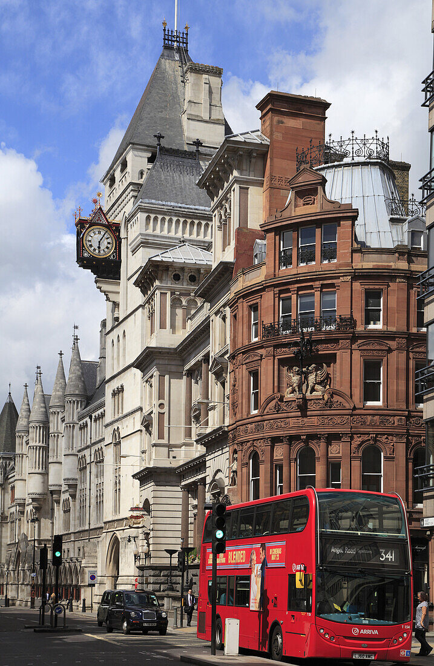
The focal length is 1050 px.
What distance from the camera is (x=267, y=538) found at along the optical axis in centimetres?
2786

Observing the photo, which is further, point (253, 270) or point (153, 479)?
point (153, 479)

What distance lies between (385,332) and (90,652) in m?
20.4

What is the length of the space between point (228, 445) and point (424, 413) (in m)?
14.9

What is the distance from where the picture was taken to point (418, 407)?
4478 centimetres

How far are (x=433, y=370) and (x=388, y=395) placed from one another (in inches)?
273

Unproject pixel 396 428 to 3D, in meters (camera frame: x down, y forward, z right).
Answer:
(4.01, 44.28, 7.54)

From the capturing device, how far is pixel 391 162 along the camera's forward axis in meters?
62.9

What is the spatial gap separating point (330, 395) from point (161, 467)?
85.0 ft

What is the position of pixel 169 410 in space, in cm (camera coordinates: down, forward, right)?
(513, 6944, -311)

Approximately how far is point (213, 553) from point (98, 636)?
14177 mm

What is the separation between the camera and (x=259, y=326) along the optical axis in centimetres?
4816

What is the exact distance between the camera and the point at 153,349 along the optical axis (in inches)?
2734

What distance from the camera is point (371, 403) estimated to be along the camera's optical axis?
44.8 metres

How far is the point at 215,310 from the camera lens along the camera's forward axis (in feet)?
183

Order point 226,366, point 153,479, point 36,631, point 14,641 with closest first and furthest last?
point 14,641
point 36,631
point 226,366
point 153,479

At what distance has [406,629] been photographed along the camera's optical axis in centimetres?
2486

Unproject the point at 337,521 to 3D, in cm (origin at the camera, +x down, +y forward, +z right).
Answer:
(442, 2470, 283)

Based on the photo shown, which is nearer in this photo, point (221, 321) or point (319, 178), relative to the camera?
point (319, 178)

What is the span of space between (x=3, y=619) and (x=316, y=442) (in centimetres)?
3616

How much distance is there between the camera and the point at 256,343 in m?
47.7

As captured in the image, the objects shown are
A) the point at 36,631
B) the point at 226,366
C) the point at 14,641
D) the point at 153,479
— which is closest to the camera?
the point at 14,641
